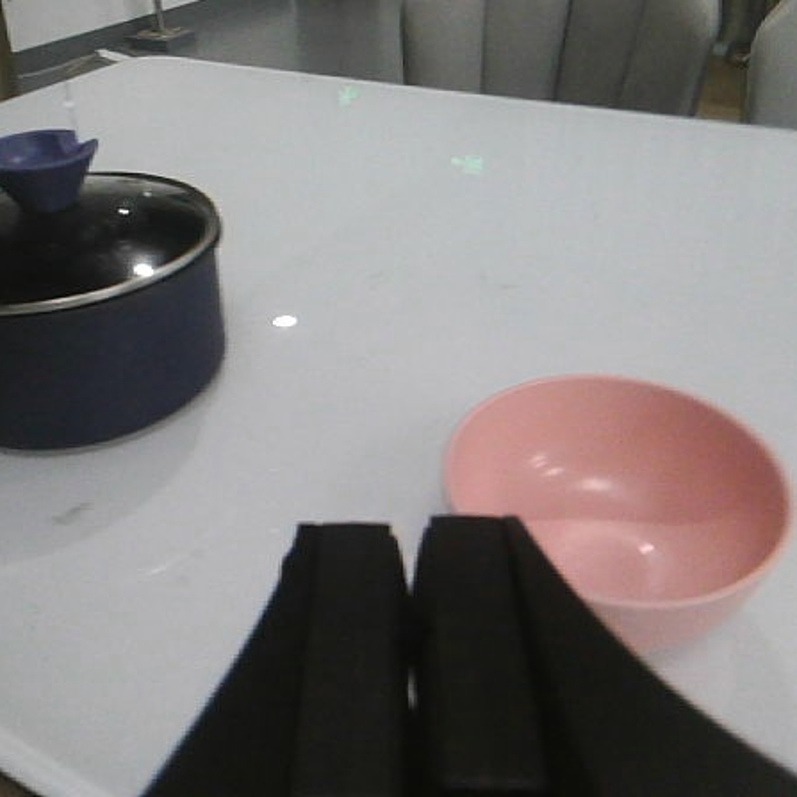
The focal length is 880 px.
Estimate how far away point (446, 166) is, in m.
0.81
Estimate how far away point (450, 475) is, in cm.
34.7
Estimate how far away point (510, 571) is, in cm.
9.9
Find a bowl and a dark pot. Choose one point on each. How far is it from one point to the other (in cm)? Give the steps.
Bowl: at (649, 494), depth ≈ 39.1 cm
Dark pot: at (66, 328), depth ≈ 40.6 cm
Difference in the image plane ≈ 27.4 cm
Depth difference = 40.6 − 39.1 = 1.5 cm
Distance = √(difference in the image plane² + depth difference²) = √(27.4² + 1.5²) = 27.4 cm
